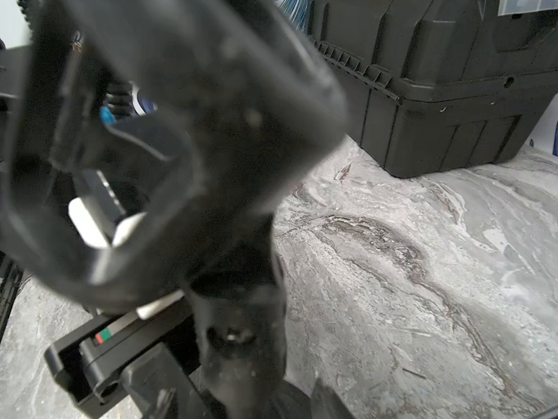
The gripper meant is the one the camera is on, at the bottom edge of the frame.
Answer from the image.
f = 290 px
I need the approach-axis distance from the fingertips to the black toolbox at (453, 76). 29.3 cm
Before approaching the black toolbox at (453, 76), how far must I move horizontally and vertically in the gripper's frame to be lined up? right by 22.1 cm, then up by 9.8 cm
